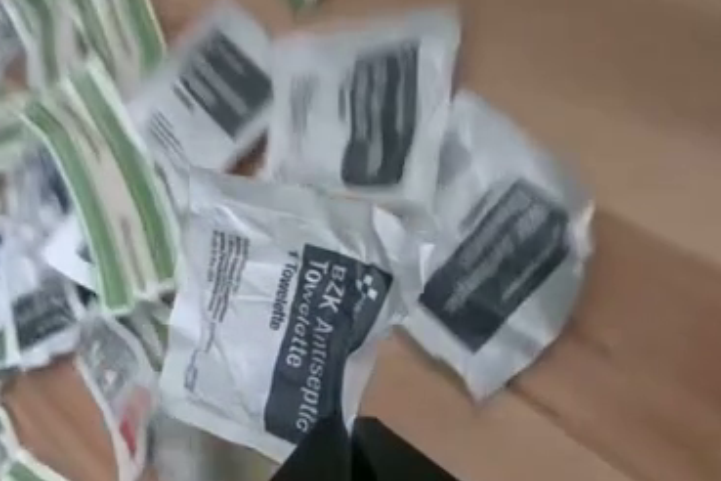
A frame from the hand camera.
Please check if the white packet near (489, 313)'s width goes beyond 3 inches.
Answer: Nope.
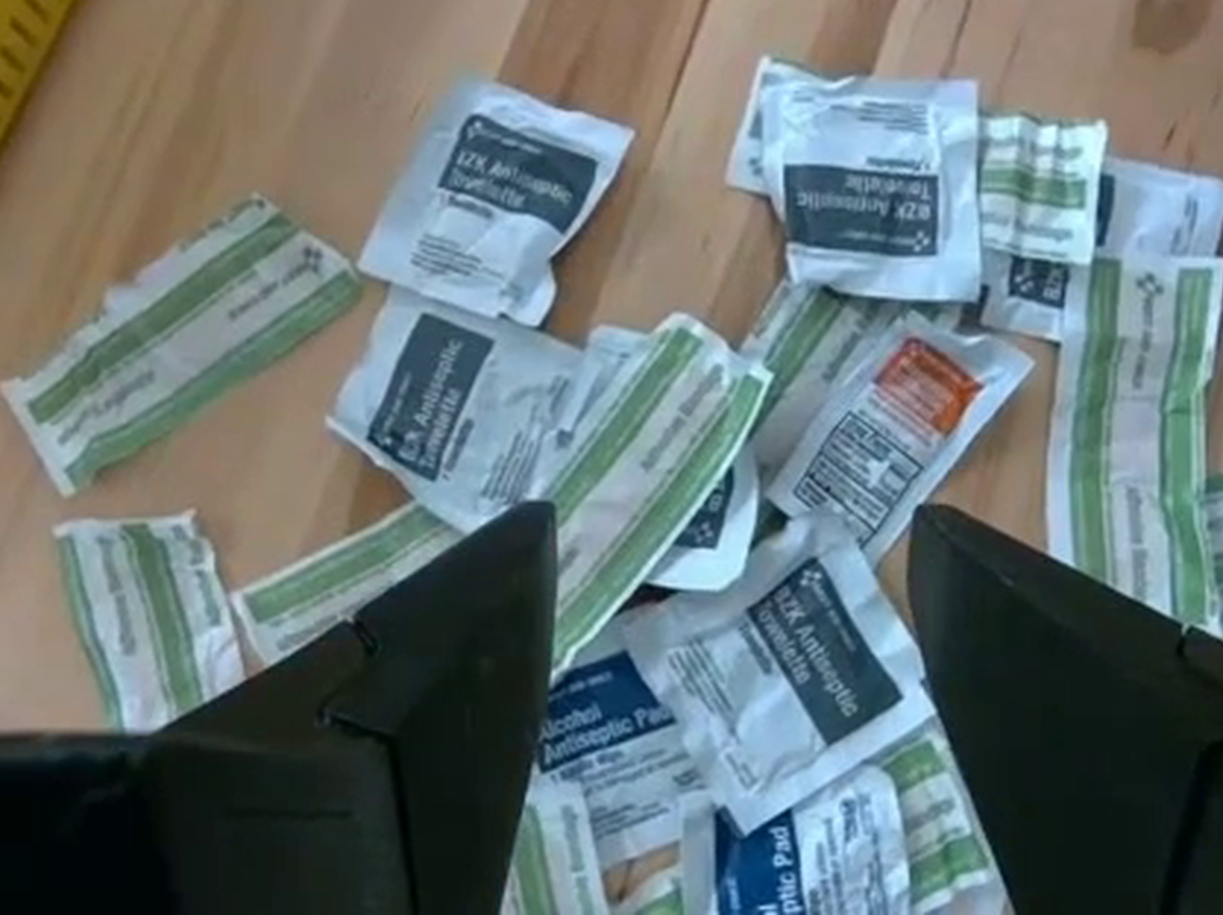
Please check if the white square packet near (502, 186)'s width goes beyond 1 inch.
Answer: Yep.
